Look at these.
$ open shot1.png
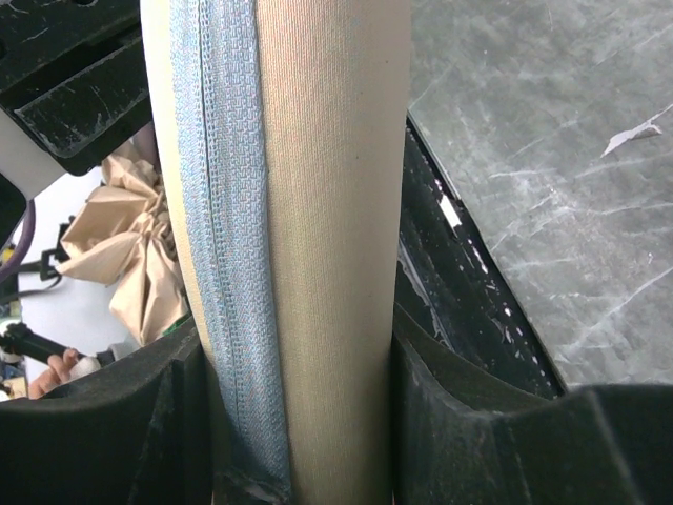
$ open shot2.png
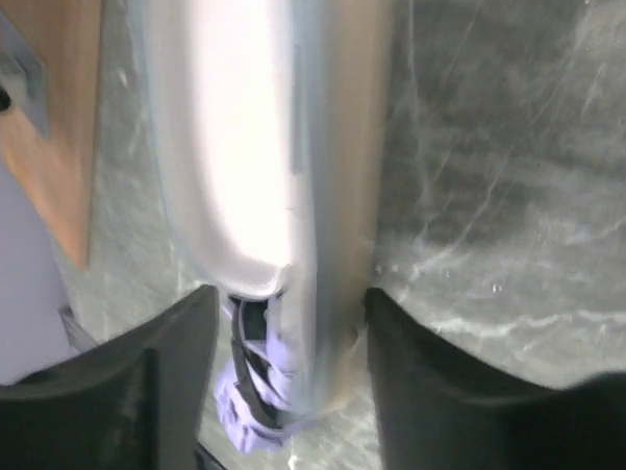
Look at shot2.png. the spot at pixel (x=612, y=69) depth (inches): 5.8
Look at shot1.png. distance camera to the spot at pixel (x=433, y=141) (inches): 15.7
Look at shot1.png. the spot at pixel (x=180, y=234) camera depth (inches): 3.5
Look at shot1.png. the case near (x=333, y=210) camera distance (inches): 3.3
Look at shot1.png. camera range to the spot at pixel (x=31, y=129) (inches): 6.0
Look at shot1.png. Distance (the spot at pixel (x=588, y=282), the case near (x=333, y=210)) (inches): 11.0
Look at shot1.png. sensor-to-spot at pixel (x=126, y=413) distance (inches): 2.5
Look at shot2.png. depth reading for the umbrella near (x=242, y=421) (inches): 12.4
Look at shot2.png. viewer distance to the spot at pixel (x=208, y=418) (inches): 19.9
